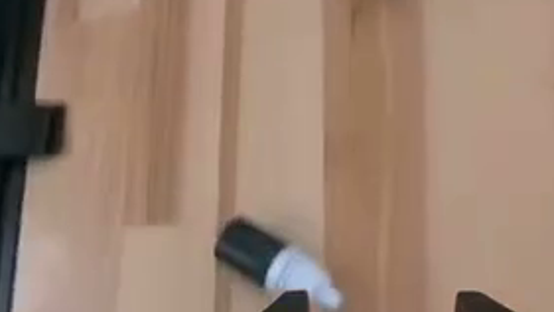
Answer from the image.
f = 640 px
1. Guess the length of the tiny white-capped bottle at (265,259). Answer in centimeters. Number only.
4.9
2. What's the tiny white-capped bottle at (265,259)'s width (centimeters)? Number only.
1.7
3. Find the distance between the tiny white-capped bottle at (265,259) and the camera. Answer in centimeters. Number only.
22.1
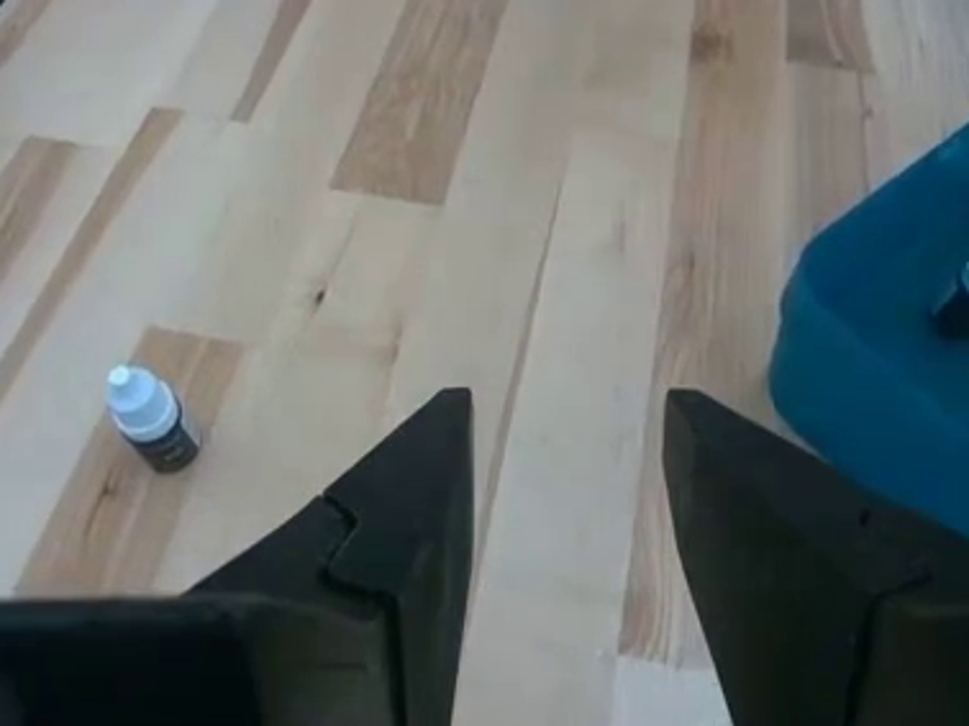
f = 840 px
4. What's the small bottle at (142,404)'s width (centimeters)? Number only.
1.7
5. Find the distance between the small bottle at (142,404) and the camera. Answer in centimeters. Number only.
23.8
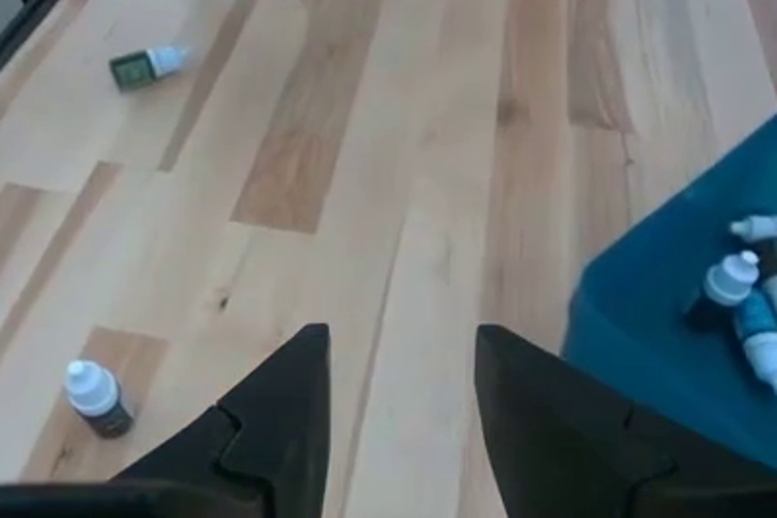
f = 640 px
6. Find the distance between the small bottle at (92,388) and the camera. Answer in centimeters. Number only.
24.2
